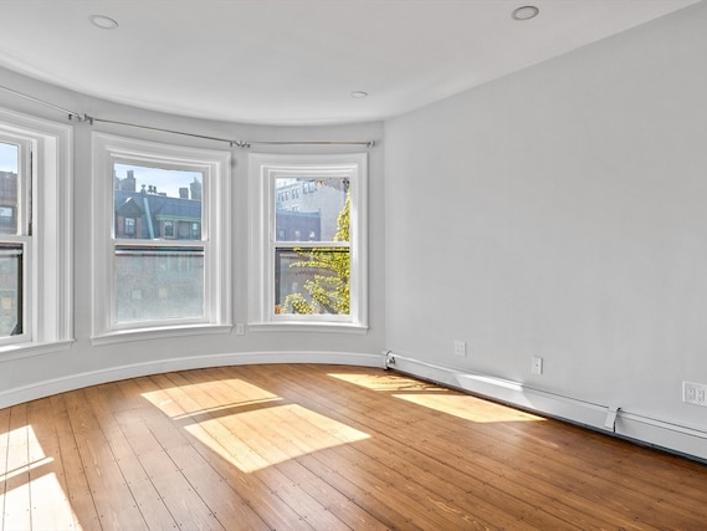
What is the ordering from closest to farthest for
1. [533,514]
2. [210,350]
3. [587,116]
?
[533,514]
[587,116]
[210,350]

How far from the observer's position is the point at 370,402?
3.63 m

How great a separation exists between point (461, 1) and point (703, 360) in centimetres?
235

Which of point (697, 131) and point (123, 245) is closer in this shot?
point (697, 131)

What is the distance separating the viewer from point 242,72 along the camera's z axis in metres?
3.52

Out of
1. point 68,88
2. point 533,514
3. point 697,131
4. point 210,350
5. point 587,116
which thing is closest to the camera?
point 533,514

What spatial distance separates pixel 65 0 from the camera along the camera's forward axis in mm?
2577

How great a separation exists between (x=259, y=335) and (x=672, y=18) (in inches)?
166

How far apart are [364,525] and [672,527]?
128 centimetres

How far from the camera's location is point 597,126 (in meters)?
2.99

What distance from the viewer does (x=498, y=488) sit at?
227 centimetres

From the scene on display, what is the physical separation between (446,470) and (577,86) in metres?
2.56

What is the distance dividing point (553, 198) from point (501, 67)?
1.04m

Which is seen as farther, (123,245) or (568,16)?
(123,245)

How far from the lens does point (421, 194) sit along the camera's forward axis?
169 inches

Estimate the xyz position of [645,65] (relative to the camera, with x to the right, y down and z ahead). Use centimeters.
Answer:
(173, -119, 275)

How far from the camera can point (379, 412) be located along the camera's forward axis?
3.41 m

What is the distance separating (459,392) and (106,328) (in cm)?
312

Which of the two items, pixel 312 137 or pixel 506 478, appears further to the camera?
pixel 312 137

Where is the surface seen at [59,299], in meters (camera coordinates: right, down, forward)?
(-2.37, 0.27, 3.85)

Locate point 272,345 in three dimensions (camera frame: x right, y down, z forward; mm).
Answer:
(-844, 833, 4957)

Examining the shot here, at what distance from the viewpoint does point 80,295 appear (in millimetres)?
4021

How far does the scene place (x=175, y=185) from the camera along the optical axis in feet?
15.5
